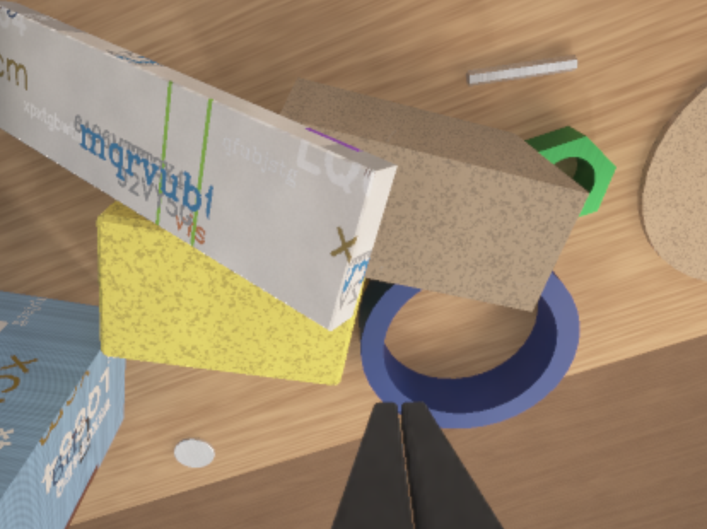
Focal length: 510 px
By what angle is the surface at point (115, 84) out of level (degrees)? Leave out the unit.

34

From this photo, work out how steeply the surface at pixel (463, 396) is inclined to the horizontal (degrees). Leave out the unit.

90

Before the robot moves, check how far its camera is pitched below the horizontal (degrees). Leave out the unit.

61

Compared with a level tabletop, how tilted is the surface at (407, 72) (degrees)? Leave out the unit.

0

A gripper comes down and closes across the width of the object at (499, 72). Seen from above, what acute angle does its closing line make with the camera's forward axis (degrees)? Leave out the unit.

8

